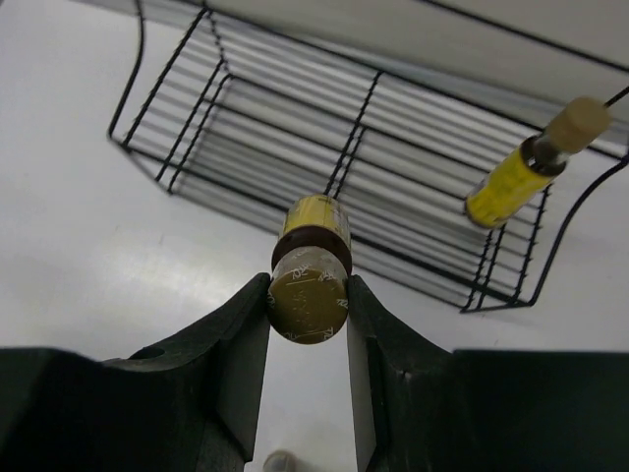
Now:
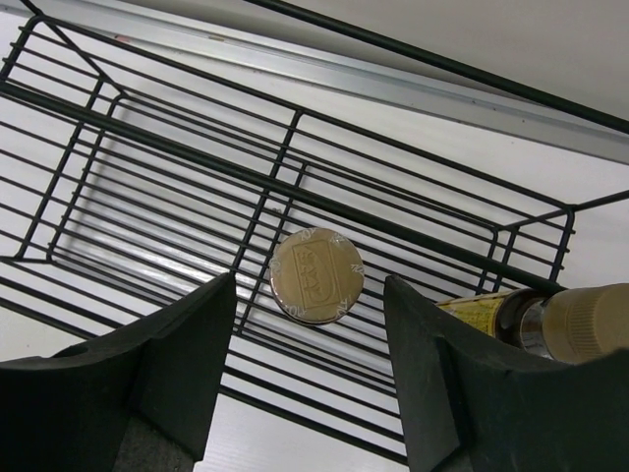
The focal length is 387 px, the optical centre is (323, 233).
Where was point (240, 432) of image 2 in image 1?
hidden
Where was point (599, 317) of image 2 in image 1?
[573, 108]
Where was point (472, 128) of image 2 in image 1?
[485, 109]
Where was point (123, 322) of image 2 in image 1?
[222, 238]
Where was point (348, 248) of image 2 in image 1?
moved
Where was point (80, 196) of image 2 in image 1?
[193, 145]
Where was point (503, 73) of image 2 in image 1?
[507, 69]
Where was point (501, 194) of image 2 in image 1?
hidden
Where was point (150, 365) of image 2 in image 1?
on the gripper
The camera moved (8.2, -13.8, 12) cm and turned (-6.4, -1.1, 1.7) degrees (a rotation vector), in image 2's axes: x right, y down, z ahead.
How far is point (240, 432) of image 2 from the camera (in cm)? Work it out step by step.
In image 1: hidden, so can't triangulate
Depth by eye ≈ 38.4 cm
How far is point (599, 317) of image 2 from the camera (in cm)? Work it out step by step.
In image 1: (573, 108)
Lens distortion: small
With the camera's turn undone = (573, 108) rotated by (6.4, 1.1, -1.7) degrees = (591, 48)
Shift in y = 48 − 317 = -269 px
Pixels from centre = 48 − 233 = -185 px
Depth = (focal length × move down − pixels from centre × move ahead) / shift = (387 × (-13.8) − (-185) × 12) / (-269) = (-5340.6 − (-2220)) / (-269) = -3120.6 / (-269) = 11.6 cm
